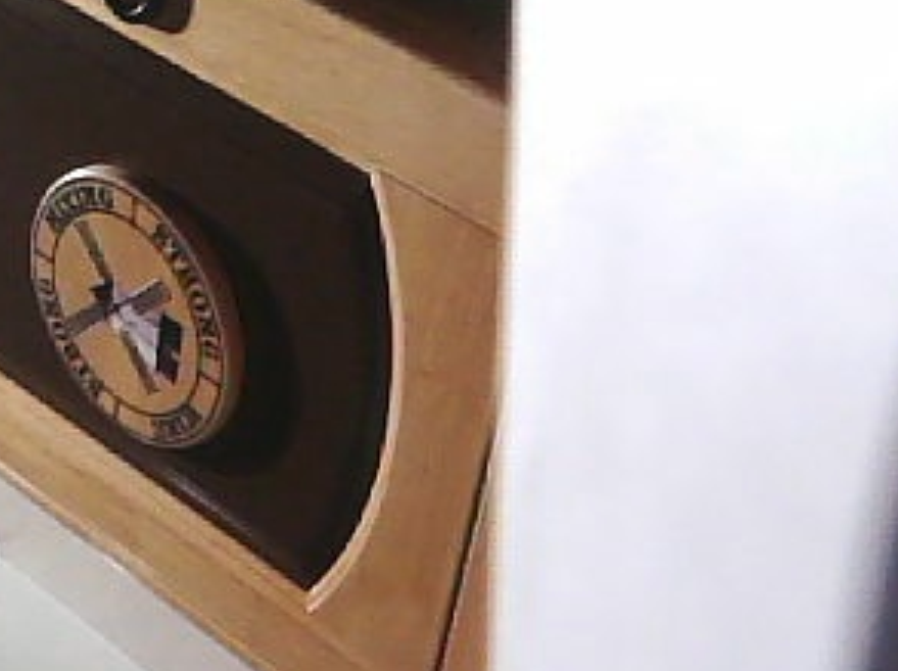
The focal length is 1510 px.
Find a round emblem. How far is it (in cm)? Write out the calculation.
Position in the image: (139, 310)
Edges: (79, 169), (196, 442)
Size in pixels = √((196 - 79)² + (442 - 169)²) = 297 px
Real size ≈ 16.9 cm
Distance = focal length × real size / size in pixels = 1510 × 16.9 / 297 = 85.9 cm
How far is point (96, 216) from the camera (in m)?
0.871
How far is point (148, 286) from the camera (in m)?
0.875
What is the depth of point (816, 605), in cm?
5.2
